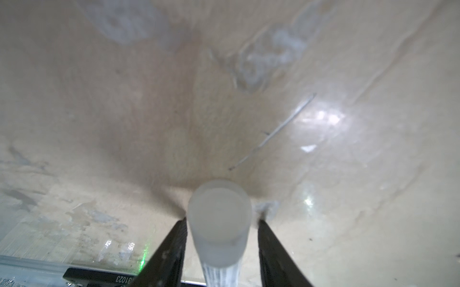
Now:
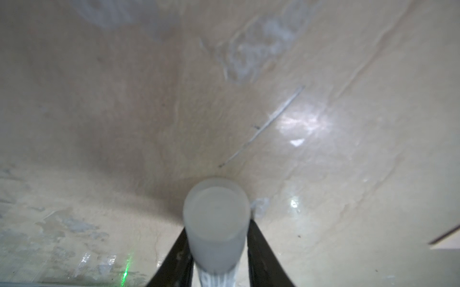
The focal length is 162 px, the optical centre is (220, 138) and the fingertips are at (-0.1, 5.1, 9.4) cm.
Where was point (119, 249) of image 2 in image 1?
[137, 239]
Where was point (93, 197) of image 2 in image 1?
[114, 193]
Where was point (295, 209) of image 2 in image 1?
[307, 213]
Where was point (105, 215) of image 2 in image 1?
[124, 208]
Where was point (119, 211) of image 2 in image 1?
[136, 206]
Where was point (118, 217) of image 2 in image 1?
[136, 211]
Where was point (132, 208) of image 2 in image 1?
[148, 204]
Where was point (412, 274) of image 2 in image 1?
[435, 284]
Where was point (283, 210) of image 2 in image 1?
[293, 213]
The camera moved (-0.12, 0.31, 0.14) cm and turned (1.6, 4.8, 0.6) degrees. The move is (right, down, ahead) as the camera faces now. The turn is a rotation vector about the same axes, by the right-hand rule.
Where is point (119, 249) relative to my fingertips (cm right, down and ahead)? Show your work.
Match in image 1: (137, 239)
Lens distortion: small
Corrected for the turn = (137, 239) rotated by (-1.6, -4.8, -0.6) degrees = (118, 252)
Parallax in y = 252 - 249 = 3 px, too small to triangulate
Depth ≈ 11.8 cm
Right of the camera ≈ -7.4 cm
Down from the camera ≈ 7.6 cm
Offset = (right, down, depth) - fingertips = (-7.4, 7.6, 11.8) - (-0.1, 5.1, 9.4) = (-7.3, 2.5, 2.4) cm
If I closed now, would that point be between the fingertips? no
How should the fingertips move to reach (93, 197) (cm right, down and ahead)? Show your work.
Match in image 1: (114, 193)
Lens distortion: small
Corrected for the turn = (114, 193) rotated by (-1.6, -4.8, -0.6) degrees = (93, 203)
Parallax in y = 203 - 197 = 6 px, too small to triangulate
Depth ≈ 7.8 cm
Right of the camera ≈ -6.2 cm
Down from the camera ≈ 2.7 cm
Offset = (right, down, depth) - fingertips = (-6.2, 2.7, 7.8) - (-0.1, 5.1, 9.4) = (-6.1, -2.4, -1.6) cm
If I closed now, would that point be between the fingertips? no
